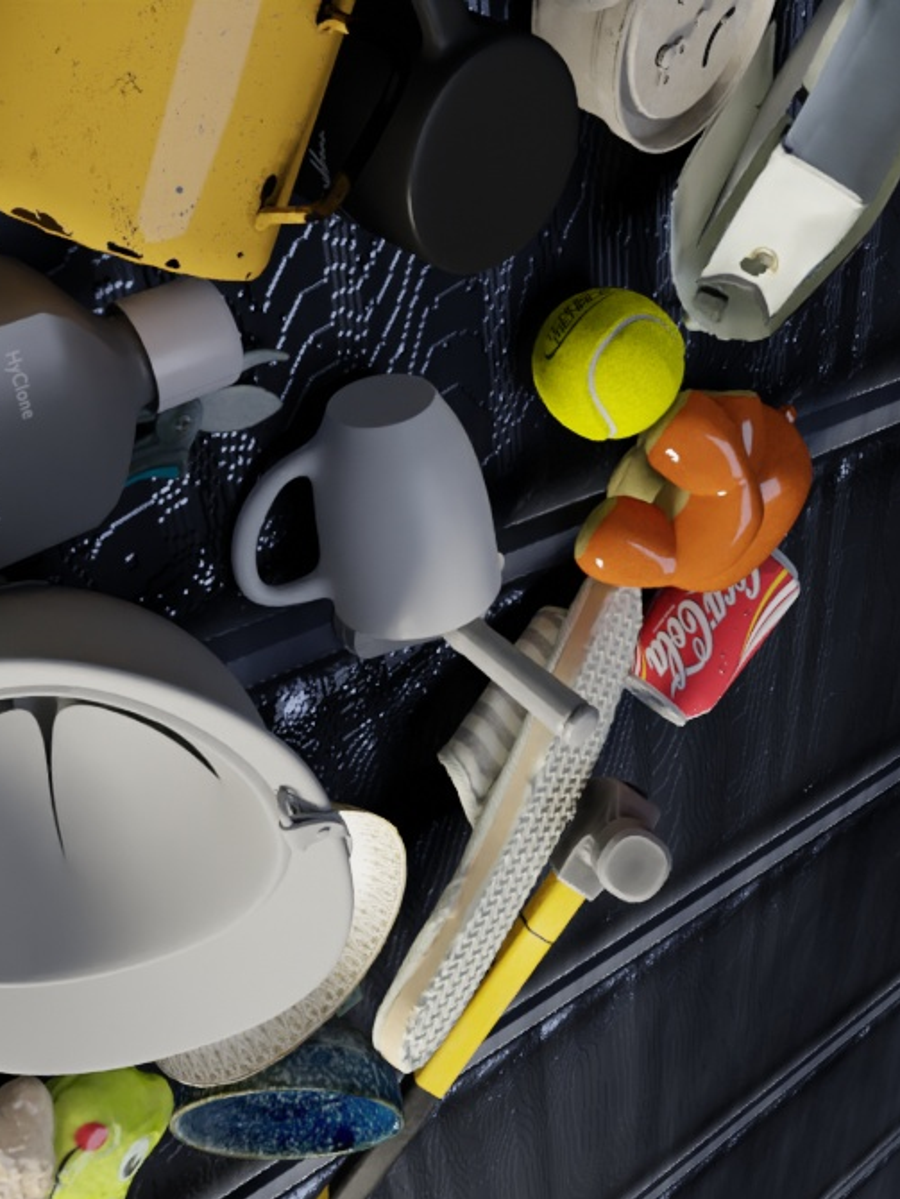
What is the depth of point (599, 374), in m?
0.69
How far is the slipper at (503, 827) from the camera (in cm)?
82.1
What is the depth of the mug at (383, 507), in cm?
65.6
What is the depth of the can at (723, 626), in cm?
90.9
